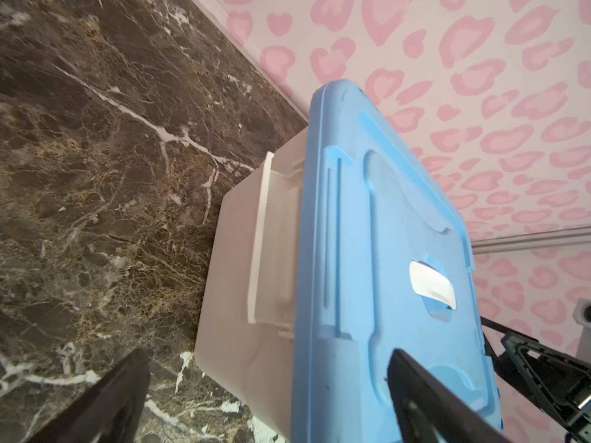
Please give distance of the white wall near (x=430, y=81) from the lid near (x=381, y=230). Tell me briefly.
Estimated: 36.9 cm.
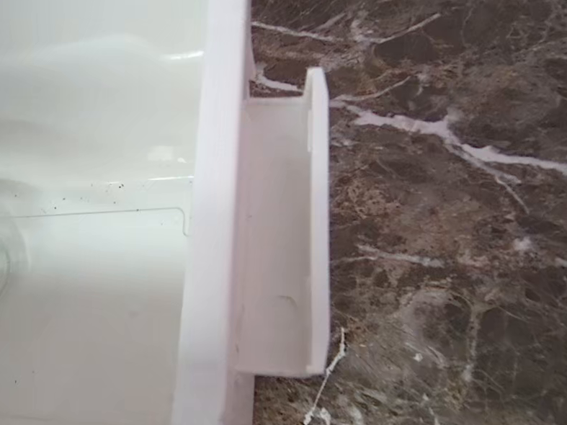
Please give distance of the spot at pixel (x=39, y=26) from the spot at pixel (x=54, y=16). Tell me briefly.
Estimated: 1.2 cm.
